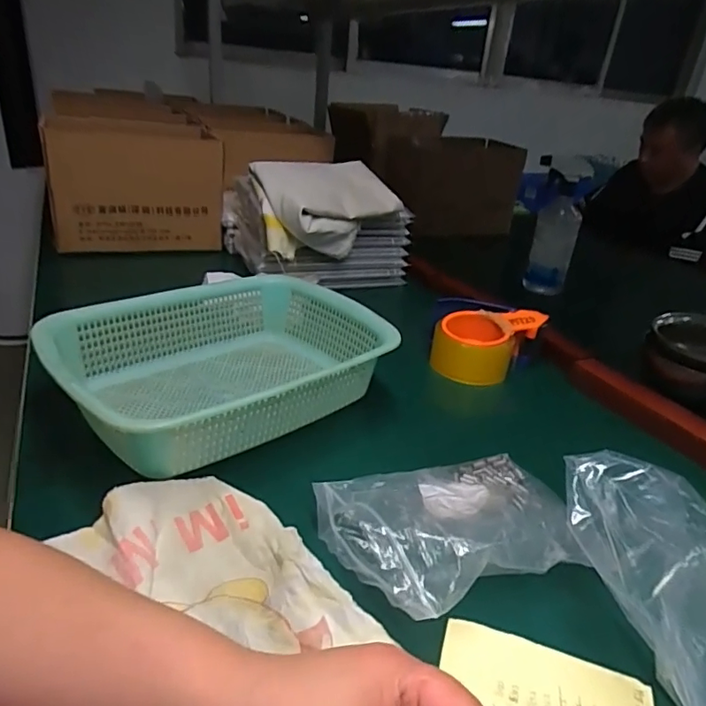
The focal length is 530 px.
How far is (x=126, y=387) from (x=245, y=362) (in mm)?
129

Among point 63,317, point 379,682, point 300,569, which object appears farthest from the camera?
point 63,317

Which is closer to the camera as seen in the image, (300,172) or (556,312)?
(300,172)

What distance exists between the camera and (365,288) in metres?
0.874

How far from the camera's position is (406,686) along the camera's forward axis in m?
0.223

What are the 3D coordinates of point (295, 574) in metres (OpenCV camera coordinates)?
(-0.038, 0.144, 0.346)

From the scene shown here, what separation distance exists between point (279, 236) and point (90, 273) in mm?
375

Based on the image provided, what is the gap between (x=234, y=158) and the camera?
1121 mm

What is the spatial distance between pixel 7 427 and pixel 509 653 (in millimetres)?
2221

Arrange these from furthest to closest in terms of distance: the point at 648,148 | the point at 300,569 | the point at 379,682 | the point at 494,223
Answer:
the point at 648,148 > the point at 494,223 > the point at 300,569 > the point at 379,682

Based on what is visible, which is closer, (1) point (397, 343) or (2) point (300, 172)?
(1) point (397, 343)

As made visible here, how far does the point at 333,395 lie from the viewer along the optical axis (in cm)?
49.9

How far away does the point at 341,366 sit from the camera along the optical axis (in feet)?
1.519

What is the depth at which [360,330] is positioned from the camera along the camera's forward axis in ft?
1.887

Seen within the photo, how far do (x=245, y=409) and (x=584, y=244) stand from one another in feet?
5.845

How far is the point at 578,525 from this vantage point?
371mm

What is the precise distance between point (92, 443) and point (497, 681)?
0.396 metres

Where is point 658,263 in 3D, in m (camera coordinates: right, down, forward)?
(0.990, -0.291, 1.720)

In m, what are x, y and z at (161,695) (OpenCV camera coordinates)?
(-0.083, 0.149, 0.231)

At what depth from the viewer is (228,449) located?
1.442ft

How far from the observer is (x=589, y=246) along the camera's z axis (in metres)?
1.877

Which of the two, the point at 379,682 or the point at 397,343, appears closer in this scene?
the point at 379,682

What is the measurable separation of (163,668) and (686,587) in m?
0.330
